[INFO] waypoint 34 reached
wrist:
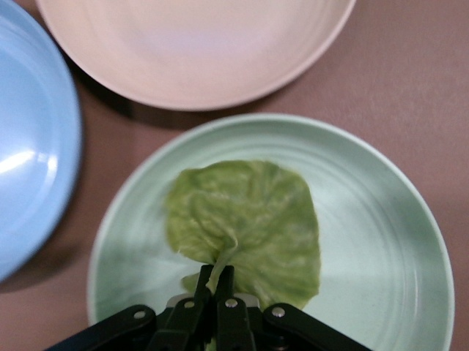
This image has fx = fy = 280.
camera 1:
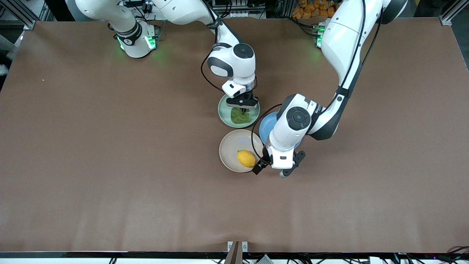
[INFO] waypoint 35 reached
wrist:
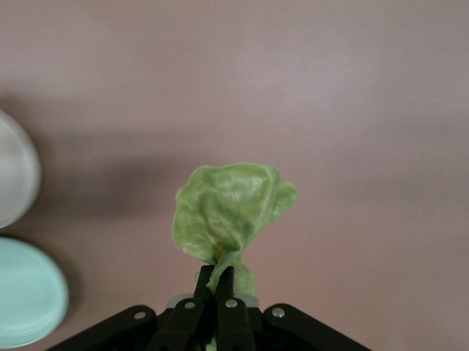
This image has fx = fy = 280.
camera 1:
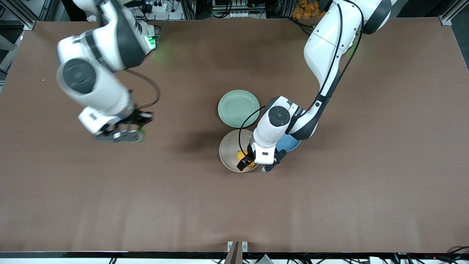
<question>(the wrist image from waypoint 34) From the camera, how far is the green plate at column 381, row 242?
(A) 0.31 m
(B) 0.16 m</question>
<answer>B</answer>
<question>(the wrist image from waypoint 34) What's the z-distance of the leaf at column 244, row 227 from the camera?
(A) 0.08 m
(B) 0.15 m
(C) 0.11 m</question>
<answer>B</answer>
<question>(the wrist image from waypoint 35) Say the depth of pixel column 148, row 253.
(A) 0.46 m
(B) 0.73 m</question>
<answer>A</answer>
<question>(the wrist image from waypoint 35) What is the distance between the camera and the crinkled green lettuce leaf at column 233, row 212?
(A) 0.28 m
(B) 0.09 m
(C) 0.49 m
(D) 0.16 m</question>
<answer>D</answer>
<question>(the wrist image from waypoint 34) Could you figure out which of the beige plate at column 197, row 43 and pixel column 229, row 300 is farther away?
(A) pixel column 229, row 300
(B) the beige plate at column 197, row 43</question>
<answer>B</answer>
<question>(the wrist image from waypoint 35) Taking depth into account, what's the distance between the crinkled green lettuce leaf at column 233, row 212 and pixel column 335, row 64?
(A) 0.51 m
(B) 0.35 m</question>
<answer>B</answer>
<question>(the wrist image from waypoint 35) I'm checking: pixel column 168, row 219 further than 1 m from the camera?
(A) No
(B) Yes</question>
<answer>A</answer>
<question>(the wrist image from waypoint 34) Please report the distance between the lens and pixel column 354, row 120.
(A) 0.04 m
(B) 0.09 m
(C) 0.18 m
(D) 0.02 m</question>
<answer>C</answer>
